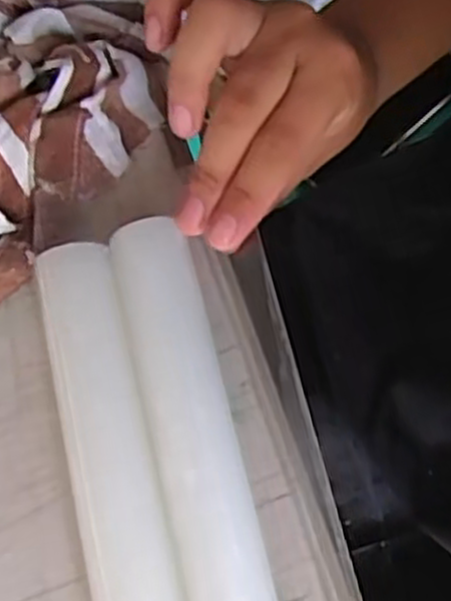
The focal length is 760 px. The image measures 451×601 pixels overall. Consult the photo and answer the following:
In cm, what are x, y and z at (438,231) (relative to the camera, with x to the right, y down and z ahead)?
(12.5, -4.0, 43.4)

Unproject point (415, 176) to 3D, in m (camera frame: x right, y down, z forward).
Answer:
(0.112, -0.073, 0.436)

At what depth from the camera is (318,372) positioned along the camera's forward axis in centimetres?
46.2

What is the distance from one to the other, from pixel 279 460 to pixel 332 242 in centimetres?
19.4

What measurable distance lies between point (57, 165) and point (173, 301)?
75 millimetres

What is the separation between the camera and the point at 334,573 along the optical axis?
27.5 cm

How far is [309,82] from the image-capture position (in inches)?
10.91

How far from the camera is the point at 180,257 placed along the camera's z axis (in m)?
0.29

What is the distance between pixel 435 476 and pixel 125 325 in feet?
0.73

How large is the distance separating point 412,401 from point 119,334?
0.21 meters

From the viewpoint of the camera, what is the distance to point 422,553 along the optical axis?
0.45 metres

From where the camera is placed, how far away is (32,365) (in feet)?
1.01

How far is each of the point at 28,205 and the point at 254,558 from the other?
160 millimetres

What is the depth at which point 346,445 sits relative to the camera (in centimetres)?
46.2

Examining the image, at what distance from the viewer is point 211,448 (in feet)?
0.86

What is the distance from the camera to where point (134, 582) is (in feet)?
0.82

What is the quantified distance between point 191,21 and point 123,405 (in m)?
0.14

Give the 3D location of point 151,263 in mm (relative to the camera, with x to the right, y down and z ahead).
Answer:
(-25, -14, 284)
